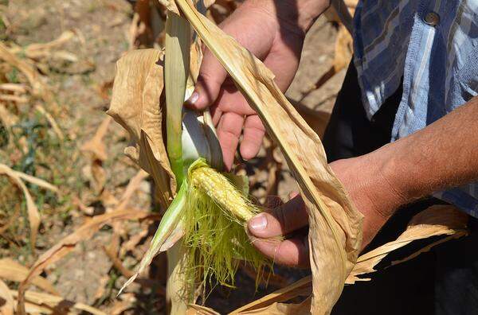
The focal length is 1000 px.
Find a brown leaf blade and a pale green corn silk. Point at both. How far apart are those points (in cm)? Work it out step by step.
Brown leaf blade: at (143, 114), depth ≈ 81.7 cm
Pale green corn silk: at (215, 239), depth ≈ 84.7 cm
Offset in the image plane ≈ 11.9 cm
Depth offset = 84.7 − 81.7 = 3.0 cm
Straight-line distance = √(offset in the image plane² + depth offset²) = √(11.9² + 3.0²) = 12.3 cm
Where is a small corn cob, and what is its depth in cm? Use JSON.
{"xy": [221, 192], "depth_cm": 82.6}
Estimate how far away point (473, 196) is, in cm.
77.9
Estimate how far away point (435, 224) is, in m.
0.81
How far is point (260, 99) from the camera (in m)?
0.73
